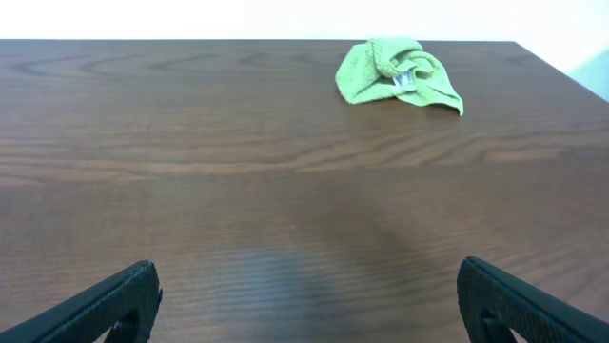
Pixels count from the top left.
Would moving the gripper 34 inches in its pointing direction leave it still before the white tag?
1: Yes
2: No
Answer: 2
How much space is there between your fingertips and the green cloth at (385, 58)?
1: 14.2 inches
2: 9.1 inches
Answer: 1
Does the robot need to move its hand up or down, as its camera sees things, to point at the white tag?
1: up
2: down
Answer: 1
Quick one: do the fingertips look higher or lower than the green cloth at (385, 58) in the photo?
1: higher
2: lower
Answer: 2
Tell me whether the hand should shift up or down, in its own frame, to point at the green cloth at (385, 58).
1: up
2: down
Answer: 1
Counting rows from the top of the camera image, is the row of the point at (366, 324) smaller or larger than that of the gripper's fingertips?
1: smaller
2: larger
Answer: 2
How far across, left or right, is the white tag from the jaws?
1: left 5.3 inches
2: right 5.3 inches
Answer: 2
